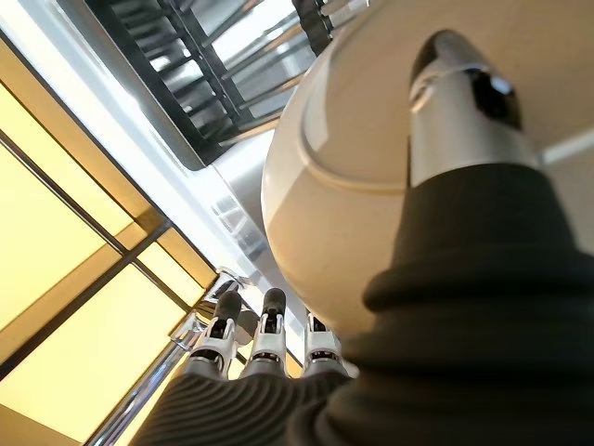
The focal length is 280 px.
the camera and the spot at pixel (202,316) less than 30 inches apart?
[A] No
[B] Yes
[B] Yes
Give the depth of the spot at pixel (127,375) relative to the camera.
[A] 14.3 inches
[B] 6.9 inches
[A] 14.3 inches
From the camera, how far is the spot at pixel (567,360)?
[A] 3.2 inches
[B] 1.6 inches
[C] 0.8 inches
[B] 1.6 inches
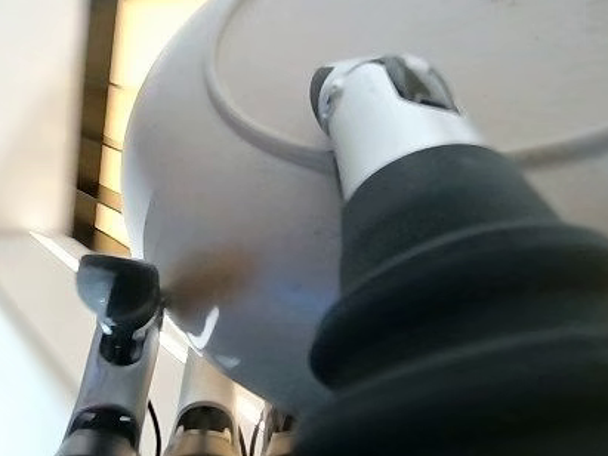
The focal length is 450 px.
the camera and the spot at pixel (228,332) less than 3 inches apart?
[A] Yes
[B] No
[B] No
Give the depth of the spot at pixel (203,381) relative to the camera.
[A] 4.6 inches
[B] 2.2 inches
[A] 4.6 inches
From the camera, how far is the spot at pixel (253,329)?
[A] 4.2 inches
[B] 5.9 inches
[A] 4.2 inches
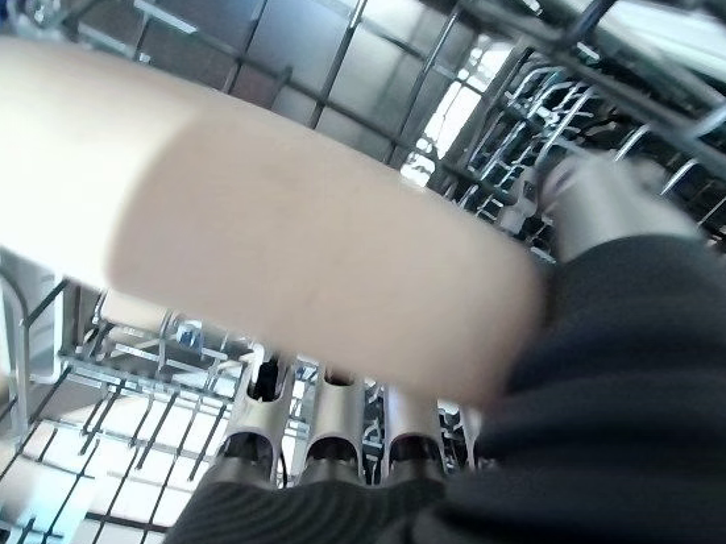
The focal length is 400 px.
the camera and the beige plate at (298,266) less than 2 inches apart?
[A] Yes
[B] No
[B] No
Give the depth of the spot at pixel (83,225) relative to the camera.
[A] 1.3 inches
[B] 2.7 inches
[B] 2.7 inches
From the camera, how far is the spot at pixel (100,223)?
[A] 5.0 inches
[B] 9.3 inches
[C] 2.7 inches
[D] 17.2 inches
[C] 2.7 inches
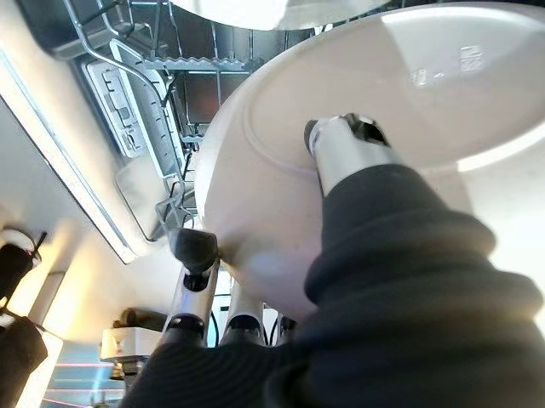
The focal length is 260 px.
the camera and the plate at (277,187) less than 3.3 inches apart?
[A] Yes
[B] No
[B] No
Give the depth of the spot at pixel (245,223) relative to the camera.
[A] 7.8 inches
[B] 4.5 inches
[B] 4.5 inches
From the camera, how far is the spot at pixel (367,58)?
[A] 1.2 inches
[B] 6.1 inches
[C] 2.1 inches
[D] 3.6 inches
[B] 6.1 inches
